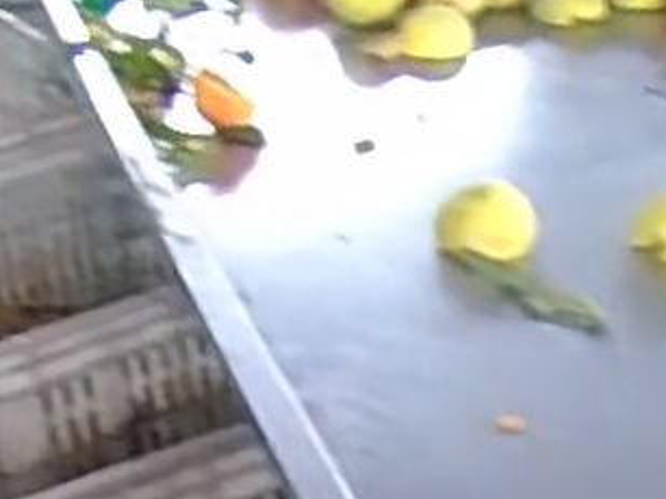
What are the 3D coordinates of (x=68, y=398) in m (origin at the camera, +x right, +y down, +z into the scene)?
(-0.216, 0.122, 1.189)

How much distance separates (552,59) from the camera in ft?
3.900

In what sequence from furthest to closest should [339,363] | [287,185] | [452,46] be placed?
[452,46], [287,185], [339,363]

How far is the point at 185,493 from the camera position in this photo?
0.932 metres

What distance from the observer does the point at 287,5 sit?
4.366 feet

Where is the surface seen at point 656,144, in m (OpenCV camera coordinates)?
(0.236, -0.077, 1.058)

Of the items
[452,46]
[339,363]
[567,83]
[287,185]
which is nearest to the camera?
[339,363]

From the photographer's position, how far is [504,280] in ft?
2.839

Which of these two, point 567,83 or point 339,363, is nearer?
point 339,363

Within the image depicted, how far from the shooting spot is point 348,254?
36.94 inches

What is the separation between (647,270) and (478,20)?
17.68 inches

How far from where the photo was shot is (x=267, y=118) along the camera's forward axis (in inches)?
44.40

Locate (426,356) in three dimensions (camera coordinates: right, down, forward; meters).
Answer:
(0.053, 0.061, 0.814)

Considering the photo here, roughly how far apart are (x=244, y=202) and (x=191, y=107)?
0.158m

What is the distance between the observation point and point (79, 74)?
1096mm

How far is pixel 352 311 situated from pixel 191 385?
33.7cm

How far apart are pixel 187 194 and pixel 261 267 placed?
94 mm

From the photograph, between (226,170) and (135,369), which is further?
(135,369)

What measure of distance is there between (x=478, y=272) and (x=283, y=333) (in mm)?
125

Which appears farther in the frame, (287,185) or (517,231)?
(287,185)

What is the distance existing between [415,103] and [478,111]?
6.4 cm

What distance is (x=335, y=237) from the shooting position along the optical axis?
37.80 inches

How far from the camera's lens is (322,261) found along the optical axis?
940mm
